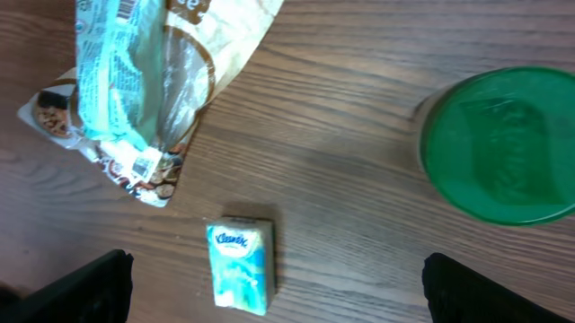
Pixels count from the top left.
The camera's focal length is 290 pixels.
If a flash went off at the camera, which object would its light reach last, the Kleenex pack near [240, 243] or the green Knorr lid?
The Kleenex pack.
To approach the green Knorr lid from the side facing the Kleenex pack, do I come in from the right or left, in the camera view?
Left.
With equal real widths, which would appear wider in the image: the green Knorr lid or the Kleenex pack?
The green Knorr lid.
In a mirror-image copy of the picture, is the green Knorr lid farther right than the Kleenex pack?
No.
